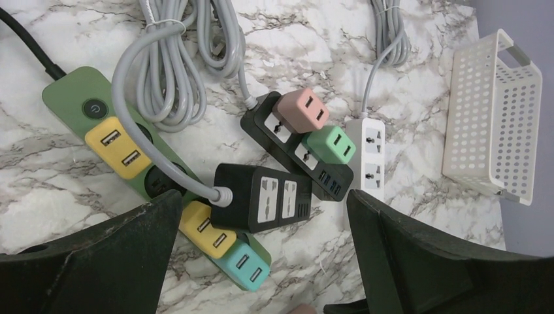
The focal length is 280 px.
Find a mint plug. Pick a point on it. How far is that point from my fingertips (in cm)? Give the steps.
Where the fingertips would meet: at (265, 196), depth ≈ 14.9 cm
Mint plug: at (330, 145), depth ≈ 28.7 cm
Ahead = object depth - fingertip depth = 28.7 - 14.9 = 13.8 cm
Right of the fingertips ≈ 5.8 cm
Down from the fingertips ≈ -3.4 cm
Distance = √(ahead² + right² + down²) = √(13.8² + 5.8² + (-3.4)²) = 15.4 cm
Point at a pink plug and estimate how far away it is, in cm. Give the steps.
Pixel: (300, 112)
Edge pixels: (285, 94), (318, 129)
Size in the image = √((318 - 285)² + (129 - 94)²) = 48 px
Real size ≈ 4.9 cm
Depth = focal length · real size / size in the image = 280 · 4.9 / 48 = 28.6 cm
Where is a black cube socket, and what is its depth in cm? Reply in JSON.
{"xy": [271, 197], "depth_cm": 22.6}
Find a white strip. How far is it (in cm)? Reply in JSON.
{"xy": [366, 154], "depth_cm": 38.6}
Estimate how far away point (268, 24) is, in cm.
34.6
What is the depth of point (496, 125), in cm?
66.1
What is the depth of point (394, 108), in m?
0.474
